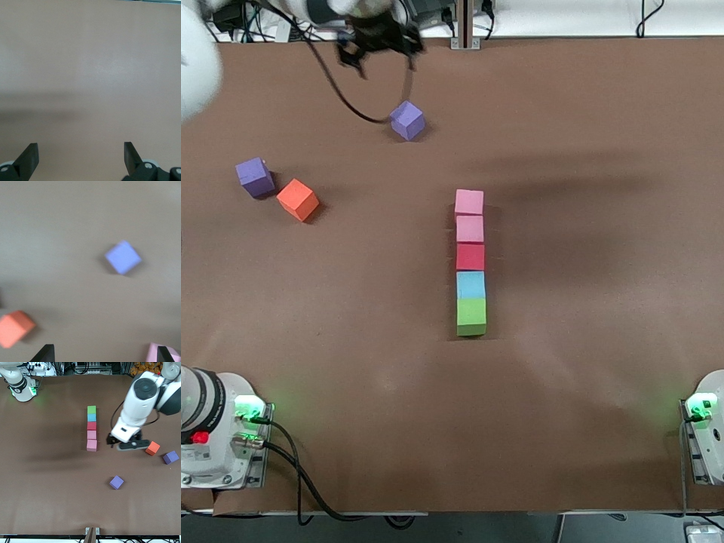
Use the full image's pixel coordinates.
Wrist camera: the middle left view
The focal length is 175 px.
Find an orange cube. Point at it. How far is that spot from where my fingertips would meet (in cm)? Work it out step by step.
Where the fingertips would meet: at (106, 354), depth ≈ 16.4 cm
Orange cube: at (11, 328), depth ≈ 41.9 cm
Forward = object depth - fingertip depth = 41.9 - 16.4 = 25.5 cm
Right of the fingertips ≈ -24.5 cm
Down from the fingertips ≈ 3.5 cm
Total distance = √(forward² + right² + down²) = √(25.5² + (-24.5)² + 3.5²) = 35.5 cm
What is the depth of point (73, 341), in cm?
48.5
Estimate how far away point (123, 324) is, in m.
0.488
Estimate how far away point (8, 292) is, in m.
0.471
